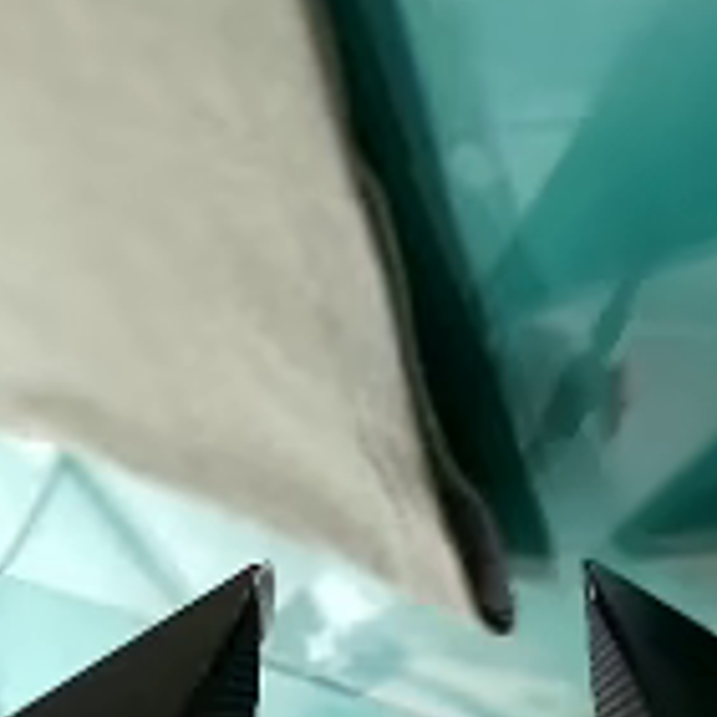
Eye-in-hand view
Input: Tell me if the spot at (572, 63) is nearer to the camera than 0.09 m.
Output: No
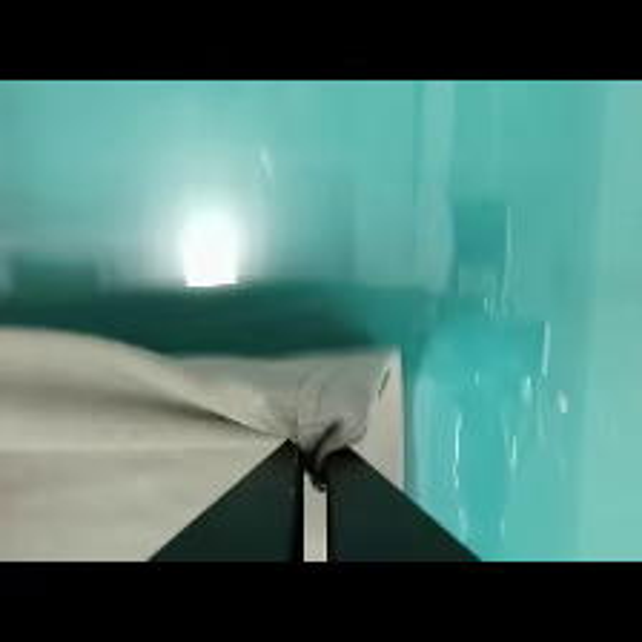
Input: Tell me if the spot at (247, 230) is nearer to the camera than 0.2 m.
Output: No
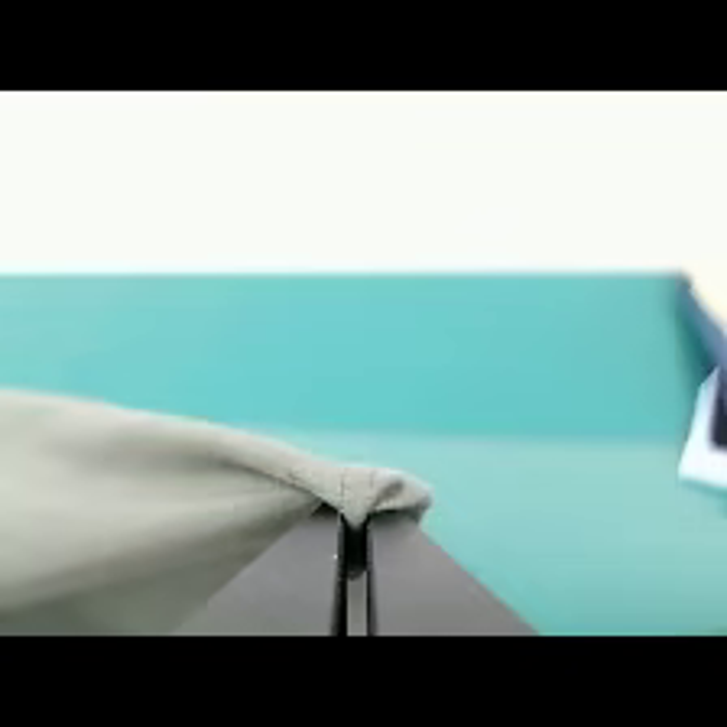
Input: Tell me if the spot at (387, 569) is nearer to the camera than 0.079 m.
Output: No
